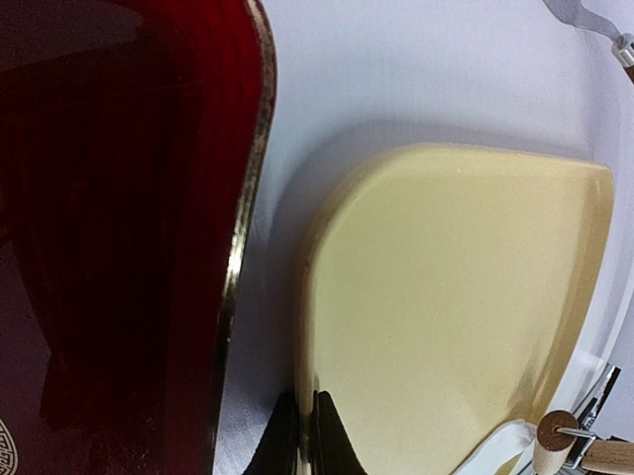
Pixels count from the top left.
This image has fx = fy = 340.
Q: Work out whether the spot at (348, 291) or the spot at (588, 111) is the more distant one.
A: spot at (588, 111)
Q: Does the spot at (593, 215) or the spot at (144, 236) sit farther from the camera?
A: spot at (593, 215)
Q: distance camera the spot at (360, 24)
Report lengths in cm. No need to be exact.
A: 7
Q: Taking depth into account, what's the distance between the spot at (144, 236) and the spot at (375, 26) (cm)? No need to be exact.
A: 8
